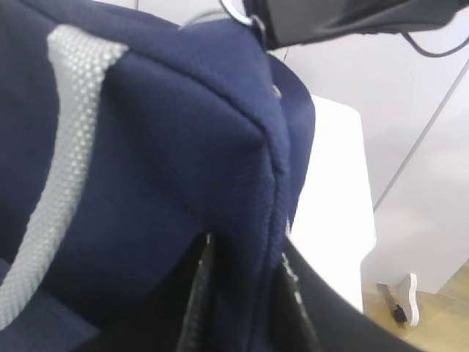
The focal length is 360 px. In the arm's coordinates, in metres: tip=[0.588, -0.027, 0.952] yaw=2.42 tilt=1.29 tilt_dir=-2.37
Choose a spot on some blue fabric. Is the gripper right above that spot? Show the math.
Blue fabric: pixel (215, 152)
Going straight down, the gripper lands at: (241, 258)
Offset right in the image ~ -0.017 m
Offset up in the image ~ 0.007 m
Image right, in the arm's axes = (cos(yaw), sin(yaw)) = (cos(2.42), sin(2.42)) = (-0.751, 0.661)
Image up, in the arm's axes = (-sin(yaw), cos(yaw)) = (-0.661, -0.751)
Move = offset right * image right + offset up * image up = -0.017 * (-0.751, 0.661) + 0.007 * (-0.661, -0.751) = (0.008, -0.016) m
Target = tip + move = (0.588, -0.027) + (0.008, -0.016) = (0.596, -0.043) m
Distance to move = sqrt(0.008**2 + (-0.016)**2) = 0.018 m
Lined up (within 0.02 m)? 0.018 < 0.02, so yes
